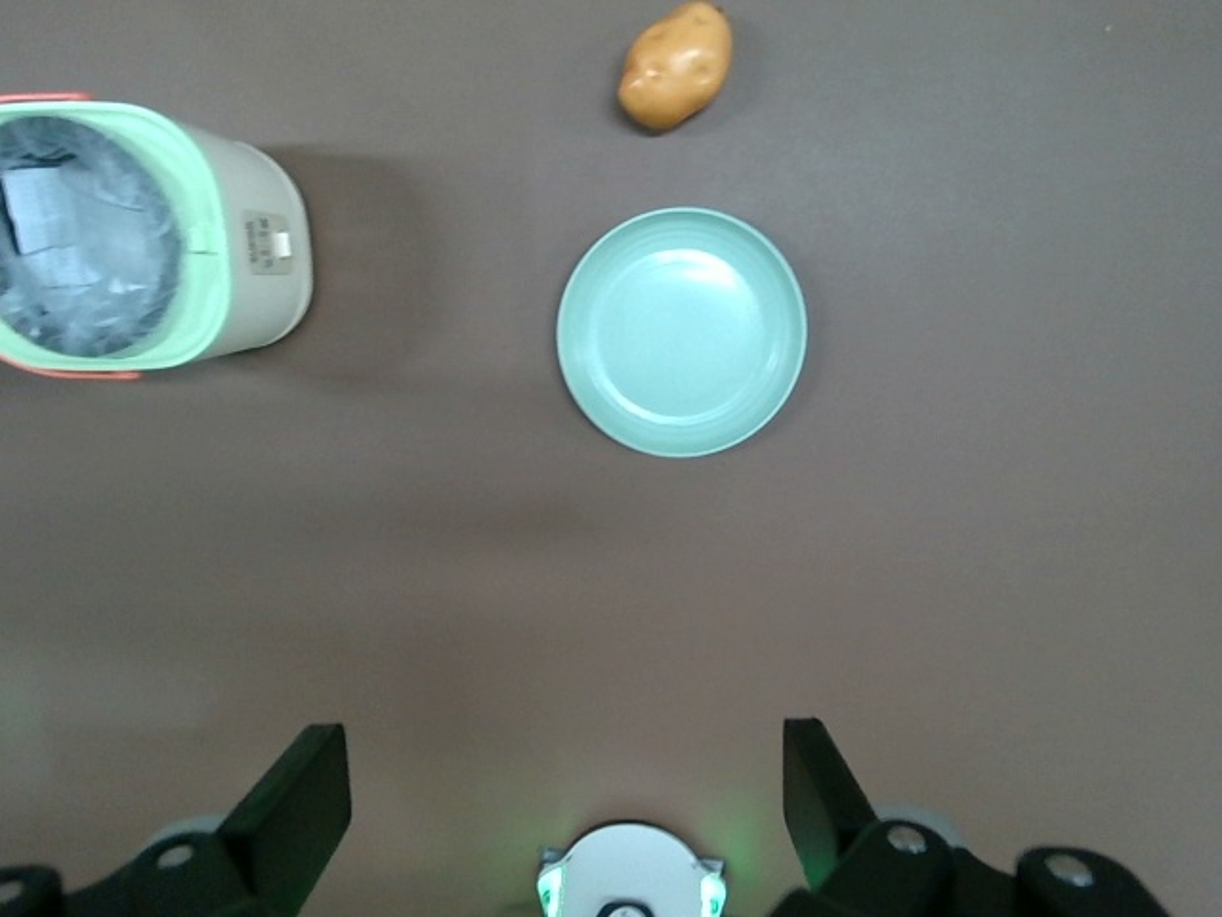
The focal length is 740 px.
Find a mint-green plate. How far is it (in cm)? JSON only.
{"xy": [680, 329], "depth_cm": 60.4}
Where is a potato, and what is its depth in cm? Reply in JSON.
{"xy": [676, 65], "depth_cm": 51.7}
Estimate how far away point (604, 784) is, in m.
0.723
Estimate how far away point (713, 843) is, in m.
0.734
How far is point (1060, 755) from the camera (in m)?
0.690
